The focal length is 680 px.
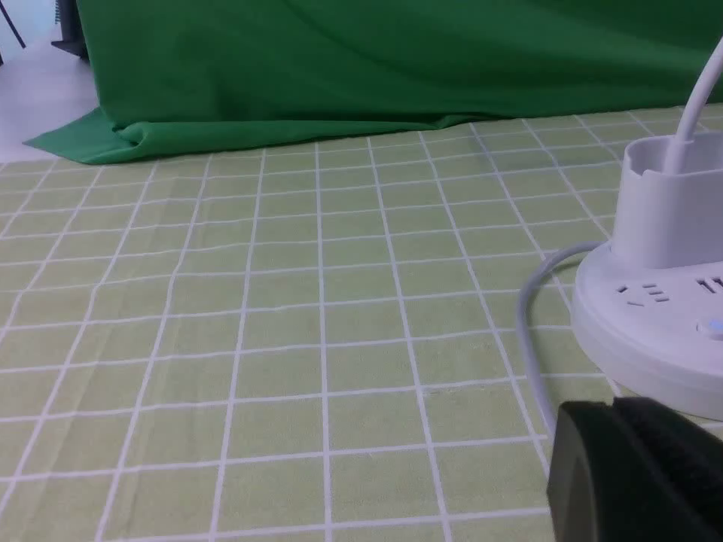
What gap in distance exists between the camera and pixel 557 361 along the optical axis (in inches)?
14.00

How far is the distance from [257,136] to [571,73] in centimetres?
28.5

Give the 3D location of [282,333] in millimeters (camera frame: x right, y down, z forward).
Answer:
(-46, 36, 392)

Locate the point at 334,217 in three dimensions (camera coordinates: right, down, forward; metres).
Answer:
(-0.020, -0.039, 0.500)

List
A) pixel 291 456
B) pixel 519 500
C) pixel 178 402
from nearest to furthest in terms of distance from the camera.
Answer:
pixel 519 500
pixel 291 456
pixel 178 402

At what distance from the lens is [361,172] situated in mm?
560

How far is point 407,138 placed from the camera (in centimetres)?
61.1

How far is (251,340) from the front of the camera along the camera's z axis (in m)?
0.39

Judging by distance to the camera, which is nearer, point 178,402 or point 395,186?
point 178,402

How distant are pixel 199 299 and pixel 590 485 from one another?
35.4cm

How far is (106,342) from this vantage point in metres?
0.40

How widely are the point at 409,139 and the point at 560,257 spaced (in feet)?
0.73

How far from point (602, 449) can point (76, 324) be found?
37.7cm

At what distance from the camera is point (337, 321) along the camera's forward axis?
398 mm

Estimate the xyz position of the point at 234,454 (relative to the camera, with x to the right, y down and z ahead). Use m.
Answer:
(-0.060, 0.087, 0.319)

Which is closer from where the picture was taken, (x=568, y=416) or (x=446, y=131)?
(x=568, y=416)

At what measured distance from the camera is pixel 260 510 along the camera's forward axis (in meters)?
0.29

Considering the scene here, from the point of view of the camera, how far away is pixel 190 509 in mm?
296

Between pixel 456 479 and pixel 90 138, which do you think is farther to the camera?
pixel 90 138

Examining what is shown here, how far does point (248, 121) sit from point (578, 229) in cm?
31.6

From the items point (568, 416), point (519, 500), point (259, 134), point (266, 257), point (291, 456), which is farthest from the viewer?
point (259, 134)

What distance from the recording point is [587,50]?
0.60 m

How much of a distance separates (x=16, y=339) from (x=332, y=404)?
0.20 meters
